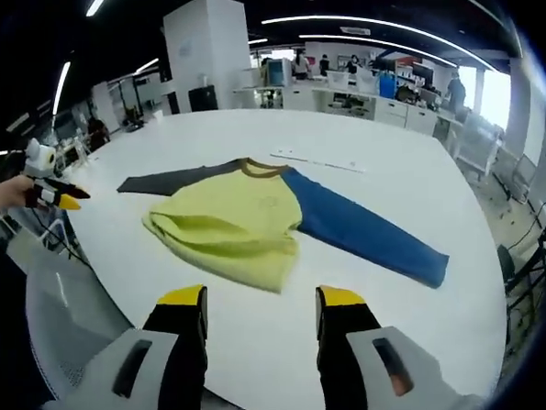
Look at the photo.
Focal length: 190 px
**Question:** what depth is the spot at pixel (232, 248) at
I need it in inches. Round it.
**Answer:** About 12 in

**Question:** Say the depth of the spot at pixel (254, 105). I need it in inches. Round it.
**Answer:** About 121 in

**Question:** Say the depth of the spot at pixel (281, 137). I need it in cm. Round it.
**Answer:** About 71 cm

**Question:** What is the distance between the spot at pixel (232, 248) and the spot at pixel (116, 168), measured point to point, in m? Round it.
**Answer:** About 0.81 m

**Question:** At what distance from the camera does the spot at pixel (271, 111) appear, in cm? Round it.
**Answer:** About 106 cm

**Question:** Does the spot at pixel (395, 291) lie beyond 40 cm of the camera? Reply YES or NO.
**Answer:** NO

